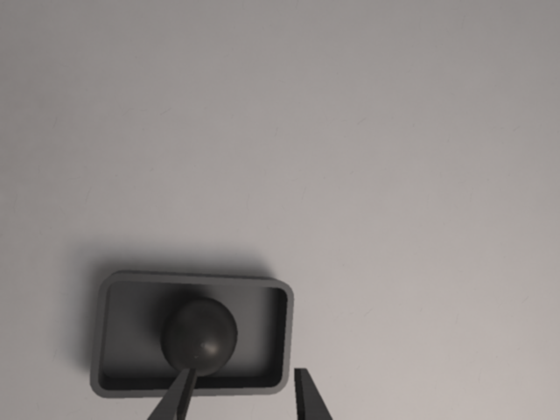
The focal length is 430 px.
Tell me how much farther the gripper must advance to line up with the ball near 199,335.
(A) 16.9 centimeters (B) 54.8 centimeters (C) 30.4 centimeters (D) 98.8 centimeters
A
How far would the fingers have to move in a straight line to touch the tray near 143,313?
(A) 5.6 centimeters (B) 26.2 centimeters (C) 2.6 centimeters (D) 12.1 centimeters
B
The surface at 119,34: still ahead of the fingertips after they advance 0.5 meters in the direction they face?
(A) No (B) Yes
A
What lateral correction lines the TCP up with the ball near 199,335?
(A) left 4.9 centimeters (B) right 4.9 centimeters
A
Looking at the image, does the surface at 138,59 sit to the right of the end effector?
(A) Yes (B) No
B
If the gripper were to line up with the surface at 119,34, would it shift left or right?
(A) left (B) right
A
